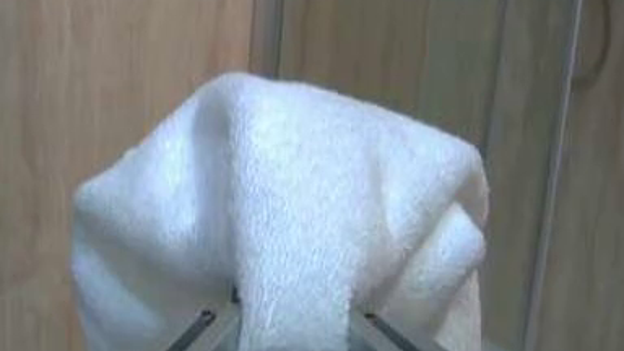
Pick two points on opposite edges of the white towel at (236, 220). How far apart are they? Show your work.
Real size ≈ 19.0 cm
Opposite edges: (75, 228), (486, 209)
Size in the image = √((486 − 75)² + (228 − 209)²) = 411 px
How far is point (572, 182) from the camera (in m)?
1.304
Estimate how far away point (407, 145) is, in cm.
20.9
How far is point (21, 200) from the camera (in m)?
0.601
